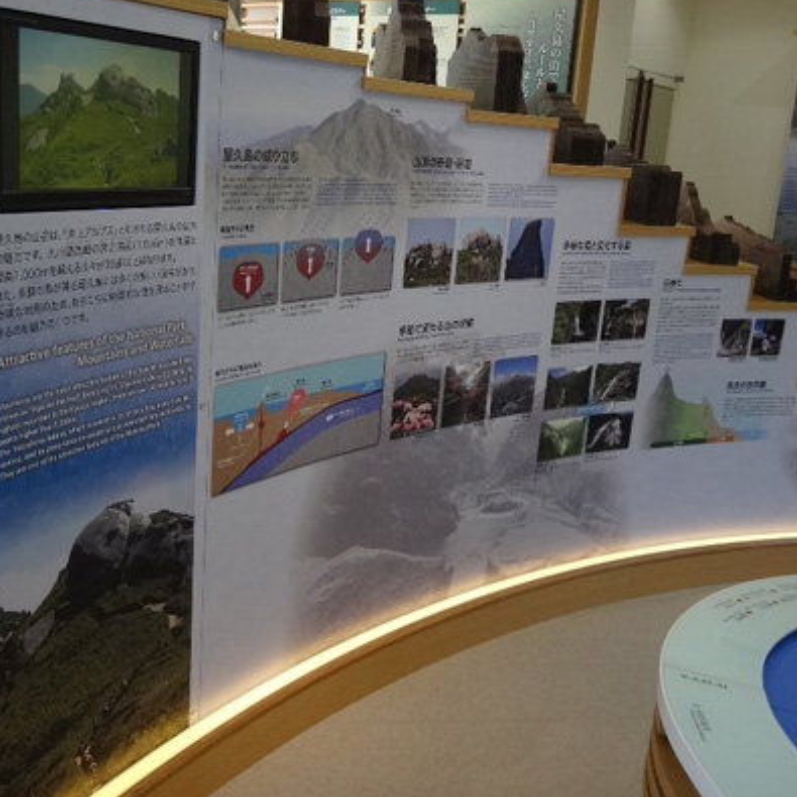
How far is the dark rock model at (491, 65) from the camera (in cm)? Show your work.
Opposite edges: (482, 30), (482, 110)
True size ≈ 27.2 cm
Size in pixels = 110 − 30 = 80 px
Focal length ≈ 980 px
Depth = focal length × true size ÷ size in pixels = 980 × 27.2 ÷ 80 = 333.2 cm
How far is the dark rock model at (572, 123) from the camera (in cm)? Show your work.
Opposite edges: (533, 94), (600, 165)
True size ≈ 36.2 cm
Size in pixels = √((600 − 533)² + (165 − 94)²) = 98 px
Depth = focal length × true size ÷ size in pixels = 980 × 36.2 ÷ 98 = 362.0 cm
